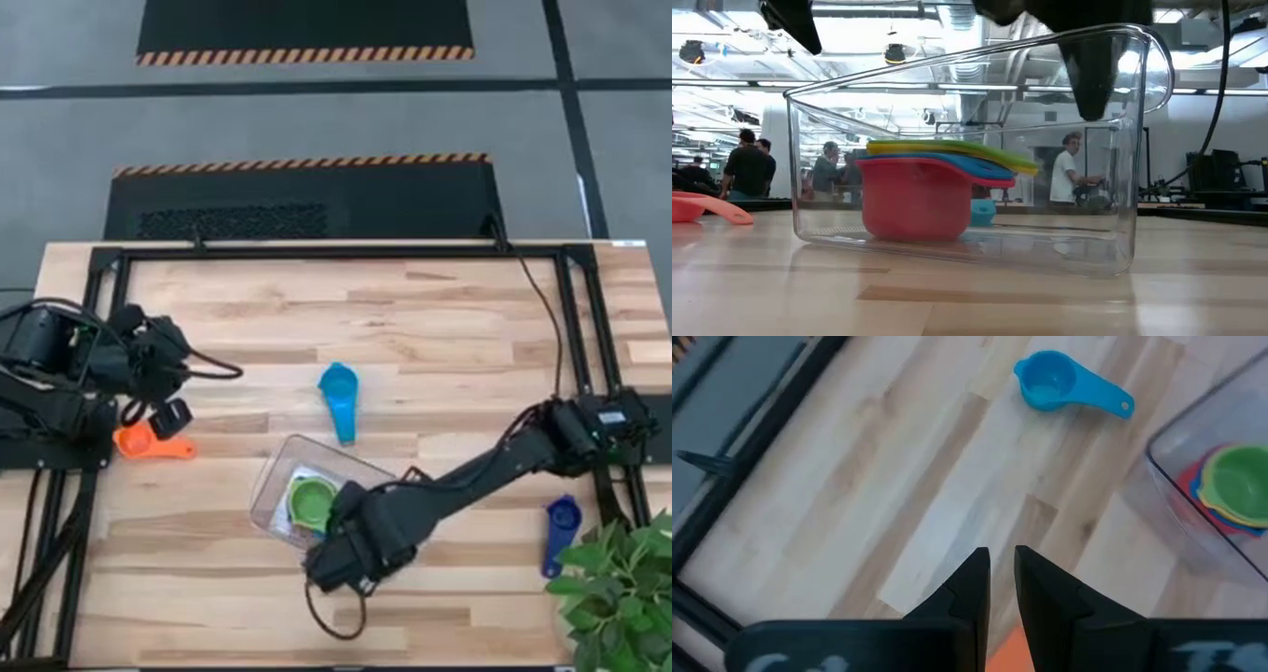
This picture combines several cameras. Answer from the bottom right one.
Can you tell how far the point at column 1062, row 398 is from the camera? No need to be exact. 33 cm.
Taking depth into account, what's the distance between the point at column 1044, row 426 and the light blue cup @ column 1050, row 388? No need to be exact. 4 cm.
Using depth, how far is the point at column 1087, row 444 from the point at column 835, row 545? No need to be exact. 32 cm.
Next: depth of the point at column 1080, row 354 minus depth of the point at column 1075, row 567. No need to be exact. 5 cm.
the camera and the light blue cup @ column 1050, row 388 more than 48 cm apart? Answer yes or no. No.
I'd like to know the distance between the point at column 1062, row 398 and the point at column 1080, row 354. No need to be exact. 10 cm.
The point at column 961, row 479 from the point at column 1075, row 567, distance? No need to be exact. 16 cm.
